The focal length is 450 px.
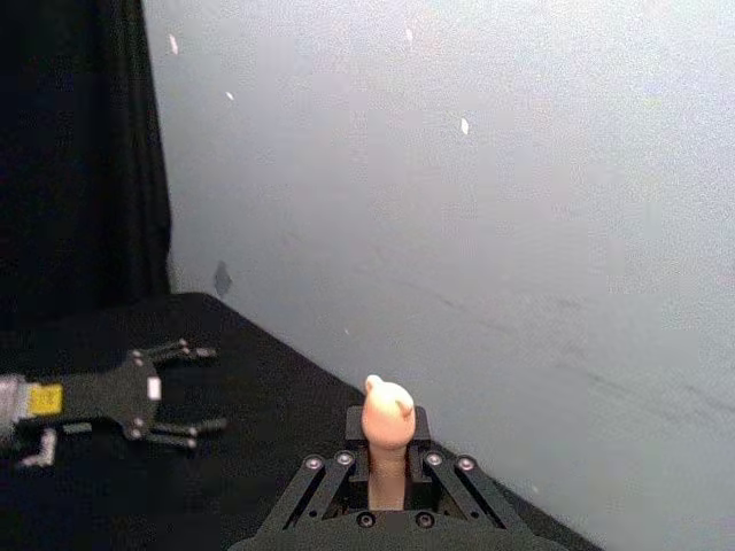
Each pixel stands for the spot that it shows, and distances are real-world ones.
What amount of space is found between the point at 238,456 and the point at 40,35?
0.787m

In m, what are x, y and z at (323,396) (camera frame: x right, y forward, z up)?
(-0.056, 0.607, -0.162)

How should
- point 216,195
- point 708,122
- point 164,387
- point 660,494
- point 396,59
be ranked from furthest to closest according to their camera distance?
point 216,195
point 164,387
point 396,59
point 660,494
point 708,122

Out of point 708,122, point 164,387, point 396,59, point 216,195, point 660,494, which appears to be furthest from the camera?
point 216,195

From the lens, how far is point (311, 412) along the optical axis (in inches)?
22.51

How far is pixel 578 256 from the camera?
0.388m

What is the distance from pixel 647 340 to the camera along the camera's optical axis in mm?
363

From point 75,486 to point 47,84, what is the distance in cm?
70.5

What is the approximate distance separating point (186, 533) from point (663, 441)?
0.419 m

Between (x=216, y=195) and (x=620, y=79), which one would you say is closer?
(x=620, y=79)

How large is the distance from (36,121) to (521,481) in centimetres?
95.2

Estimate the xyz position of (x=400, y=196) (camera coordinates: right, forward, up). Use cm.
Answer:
(3.9, 51.0, 8.9)

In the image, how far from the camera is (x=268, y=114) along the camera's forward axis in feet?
2.123

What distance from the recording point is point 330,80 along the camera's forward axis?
54.8cm

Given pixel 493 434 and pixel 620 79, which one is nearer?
pixel 620 79

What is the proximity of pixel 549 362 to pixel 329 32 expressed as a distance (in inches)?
17.42

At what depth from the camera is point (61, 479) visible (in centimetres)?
44.6

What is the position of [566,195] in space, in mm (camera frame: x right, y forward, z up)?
(172, 384, 68)

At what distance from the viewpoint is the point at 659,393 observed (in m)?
0.365

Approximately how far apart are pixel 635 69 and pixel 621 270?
6.00 inches

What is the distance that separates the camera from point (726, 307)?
0.322m

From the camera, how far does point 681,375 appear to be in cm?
35.1

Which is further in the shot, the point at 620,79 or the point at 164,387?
the point at 164,387
